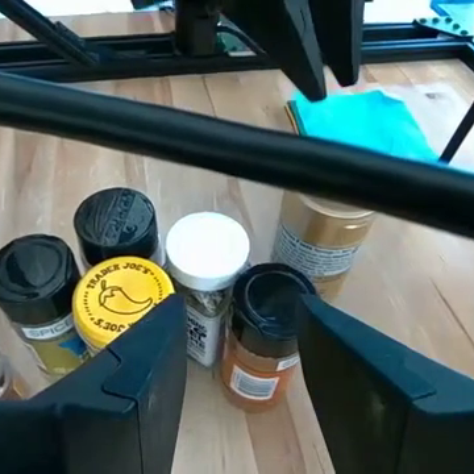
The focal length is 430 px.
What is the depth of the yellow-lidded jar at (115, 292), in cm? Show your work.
True size ≈ 4.8 cm
Edges: (75, 325), (154, 262)
Size in pixels = sqrt((154 - 75)^2 + (325 - 262)^2) = 101 px
Distance = focal length * true size / size in pixels = 430 * 4.8 / 101 = 20.4 cm
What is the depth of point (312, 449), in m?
0.26
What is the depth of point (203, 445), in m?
0.26
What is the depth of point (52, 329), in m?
0.23
